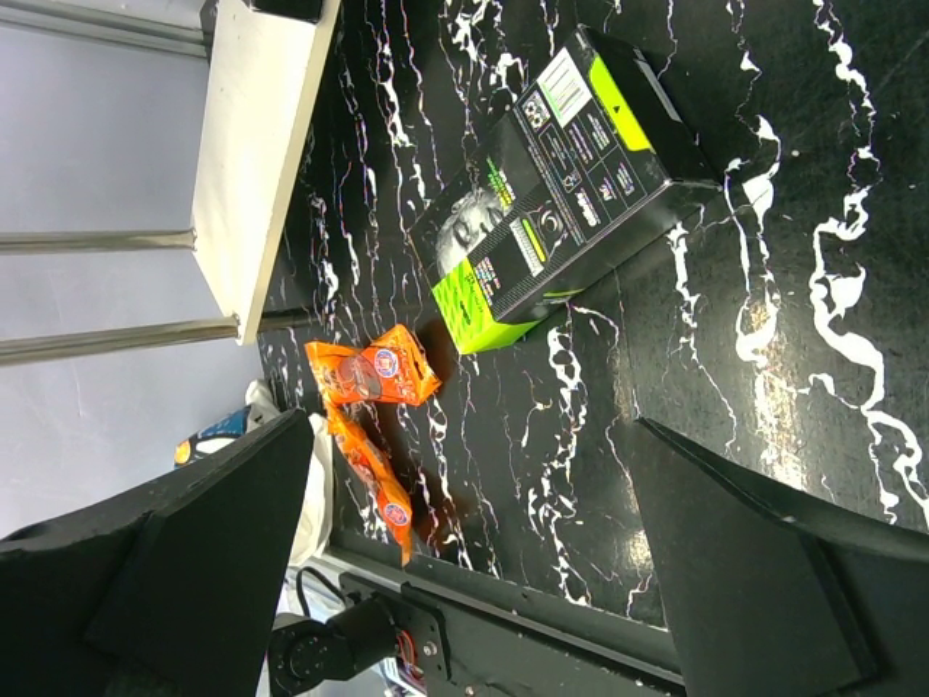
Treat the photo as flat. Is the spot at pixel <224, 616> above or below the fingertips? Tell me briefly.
The spot at pixel <224, 616> appears below the fingertips in the photo.

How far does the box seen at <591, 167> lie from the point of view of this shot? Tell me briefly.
The depth of the box seen at <591, 167> is 0.286 meters.

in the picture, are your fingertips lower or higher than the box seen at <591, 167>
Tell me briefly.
In the picture, the fingertips appear lower than the box seen at <591, 167>.

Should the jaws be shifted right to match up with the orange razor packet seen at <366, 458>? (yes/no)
No.

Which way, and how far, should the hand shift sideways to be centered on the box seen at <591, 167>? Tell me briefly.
Taken left-right from the claw, the box seen at <591, 167> is located 0.064 meters right.

